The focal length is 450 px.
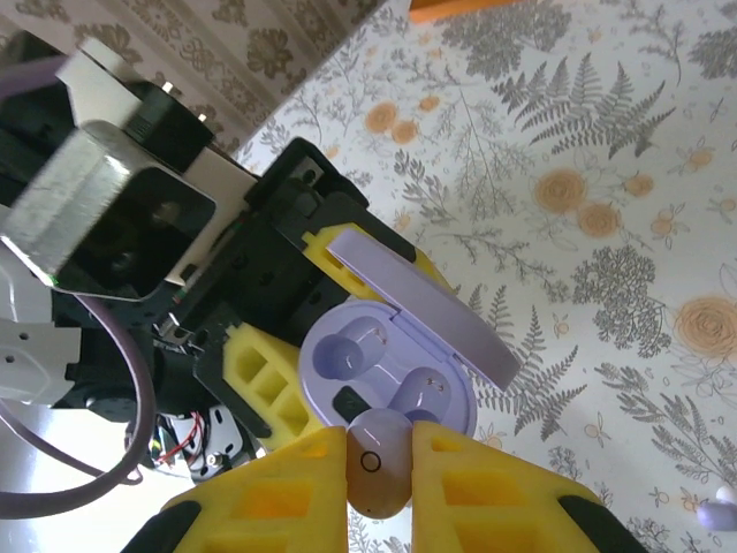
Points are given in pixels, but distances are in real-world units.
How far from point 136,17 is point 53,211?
0.52 metres

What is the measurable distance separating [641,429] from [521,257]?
0.15 meters

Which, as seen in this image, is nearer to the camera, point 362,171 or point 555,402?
point 555,402

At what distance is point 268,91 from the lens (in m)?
0.65

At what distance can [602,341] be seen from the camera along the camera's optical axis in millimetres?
319

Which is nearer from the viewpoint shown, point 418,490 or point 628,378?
point 418,490

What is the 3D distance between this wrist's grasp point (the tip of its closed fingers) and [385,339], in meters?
0.05

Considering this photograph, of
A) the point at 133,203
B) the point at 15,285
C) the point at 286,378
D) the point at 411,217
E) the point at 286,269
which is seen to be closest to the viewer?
the point at 133,203

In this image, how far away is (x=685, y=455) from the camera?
0.28 meters

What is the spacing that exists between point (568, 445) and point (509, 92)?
0.32 metres

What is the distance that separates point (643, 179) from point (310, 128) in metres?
0.36

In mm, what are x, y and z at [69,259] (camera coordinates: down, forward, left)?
(-4, 111, 75)

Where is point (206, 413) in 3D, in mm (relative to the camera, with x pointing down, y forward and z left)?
(137, 449, 166)

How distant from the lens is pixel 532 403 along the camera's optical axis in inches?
12.85

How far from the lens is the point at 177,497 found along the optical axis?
0.213 ft

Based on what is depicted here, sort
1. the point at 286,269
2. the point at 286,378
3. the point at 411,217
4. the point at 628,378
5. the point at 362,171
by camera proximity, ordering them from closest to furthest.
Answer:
the point at 286,378 < the point at 286,269 < the point at 628,378 < the point at 411,217 < the point at 362,171

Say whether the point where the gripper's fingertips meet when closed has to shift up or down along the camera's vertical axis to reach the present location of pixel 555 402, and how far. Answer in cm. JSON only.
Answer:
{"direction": "down", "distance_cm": 5.5}

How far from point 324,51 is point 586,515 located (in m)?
0.70

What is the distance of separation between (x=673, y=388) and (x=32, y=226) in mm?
345

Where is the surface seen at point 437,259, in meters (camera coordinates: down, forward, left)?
(-0.015, 0.403, -0.058)

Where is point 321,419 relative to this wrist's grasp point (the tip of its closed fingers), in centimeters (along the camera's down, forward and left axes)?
(0.7, 4.0, 1.6)

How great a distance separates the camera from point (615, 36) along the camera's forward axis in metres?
0.40

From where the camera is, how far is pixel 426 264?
0.15 metres

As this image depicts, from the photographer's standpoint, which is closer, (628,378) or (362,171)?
(628,378)

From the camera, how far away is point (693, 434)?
278 mm

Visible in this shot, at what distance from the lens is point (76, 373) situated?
335 mm

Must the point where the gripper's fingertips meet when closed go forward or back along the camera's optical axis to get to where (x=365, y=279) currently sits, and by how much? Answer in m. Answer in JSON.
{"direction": "forward", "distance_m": 0.017}
